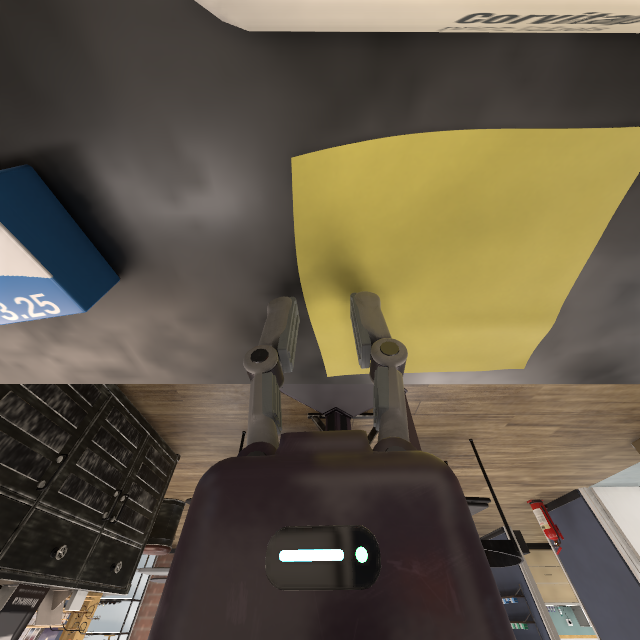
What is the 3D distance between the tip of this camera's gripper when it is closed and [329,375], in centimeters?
6.7

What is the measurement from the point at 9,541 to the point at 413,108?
1.942 meters

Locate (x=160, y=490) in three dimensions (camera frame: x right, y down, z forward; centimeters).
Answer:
(-129.8, 138.8, 212.4)

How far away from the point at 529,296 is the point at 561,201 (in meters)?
0.048

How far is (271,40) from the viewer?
0.245 ft

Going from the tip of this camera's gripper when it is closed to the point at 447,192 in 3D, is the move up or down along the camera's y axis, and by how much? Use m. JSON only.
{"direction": "up", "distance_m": 0.050}

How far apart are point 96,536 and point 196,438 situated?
0.778m

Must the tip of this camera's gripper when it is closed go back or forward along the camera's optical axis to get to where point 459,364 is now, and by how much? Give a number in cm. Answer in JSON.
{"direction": "forward", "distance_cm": 4.8}

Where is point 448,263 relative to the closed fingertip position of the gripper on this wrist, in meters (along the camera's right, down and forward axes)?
(0.058, -0.027, 0.001)

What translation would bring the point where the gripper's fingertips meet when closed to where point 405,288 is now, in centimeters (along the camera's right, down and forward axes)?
(4.1, -1.6, 1.0)

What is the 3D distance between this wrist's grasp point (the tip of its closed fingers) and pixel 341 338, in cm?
3.6

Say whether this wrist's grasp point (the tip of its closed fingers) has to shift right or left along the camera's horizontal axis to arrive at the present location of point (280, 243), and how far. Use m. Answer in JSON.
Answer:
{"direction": "left", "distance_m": 0.019}

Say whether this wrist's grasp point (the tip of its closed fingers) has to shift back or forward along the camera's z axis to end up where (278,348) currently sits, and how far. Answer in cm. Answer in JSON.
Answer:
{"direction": "back", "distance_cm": 2.1}

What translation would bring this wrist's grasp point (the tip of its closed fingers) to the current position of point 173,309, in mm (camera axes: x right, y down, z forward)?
(-80, -6, 19)

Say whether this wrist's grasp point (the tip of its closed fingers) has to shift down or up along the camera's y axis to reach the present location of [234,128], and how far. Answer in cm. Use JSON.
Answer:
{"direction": "up", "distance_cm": 6.5}

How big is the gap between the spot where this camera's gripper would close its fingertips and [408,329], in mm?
56

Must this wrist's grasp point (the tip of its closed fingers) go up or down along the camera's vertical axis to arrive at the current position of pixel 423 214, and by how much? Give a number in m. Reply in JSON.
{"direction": "up", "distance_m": 0.044}

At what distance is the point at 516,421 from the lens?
202.9 cm

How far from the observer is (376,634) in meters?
0.037

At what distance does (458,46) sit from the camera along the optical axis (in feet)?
0.248
